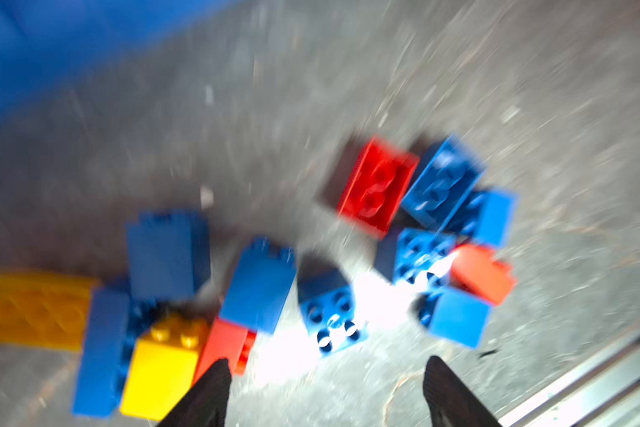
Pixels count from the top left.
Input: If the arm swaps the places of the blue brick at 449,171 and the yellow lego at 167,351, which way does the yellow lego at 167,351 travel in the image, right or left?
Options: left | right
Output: right
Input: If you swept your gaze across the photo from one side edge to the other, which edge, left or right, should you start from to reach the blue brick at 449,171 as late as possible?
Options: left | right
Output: left
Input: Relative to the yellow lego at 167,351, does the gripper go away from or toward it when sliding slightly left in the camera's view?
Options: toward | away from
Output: toward
